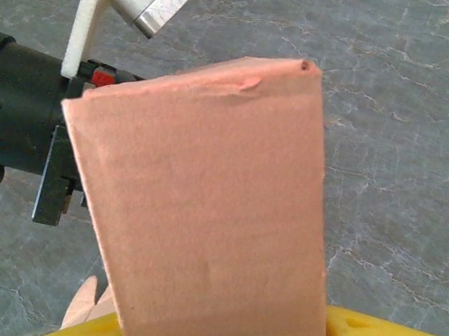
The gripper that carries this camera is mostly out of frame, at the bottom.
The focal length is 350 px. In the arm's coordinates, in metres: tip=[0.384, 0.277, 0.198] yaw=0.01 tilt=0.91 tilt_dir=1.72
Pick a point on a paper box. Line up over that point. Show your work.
Paper box: pixel (206, 201)
Where the gripper would land: (229, 322)
Error right in the picture ≈ 0.003 m
Error up in the picture ≈ 0.017 m
Picture right, in the arm's axes = (cos(yaw), sin(yaw)) = (cos(0.01), sin(0.01)) = (1.000, 0.010)
Picture up, in the arm's axes = (-sin(yaw), cos(yaw)) = (-0.010, 1.000)
Move = error right × picture right + error up × picture up = 0.003 × (1.000, 0.010) + 0.017 × (-0.010, 1.000) = (0.003, 0.017) m
Target = tip + move = (0.384, 0.277) + (0.003, 0.017) = (0.387, 0.294) m
Distance to move = √(0.003² + 0.017²) = 0.017 m
Lined up before moving (within 0.02 m)? 0.017 < 0.02, so yes
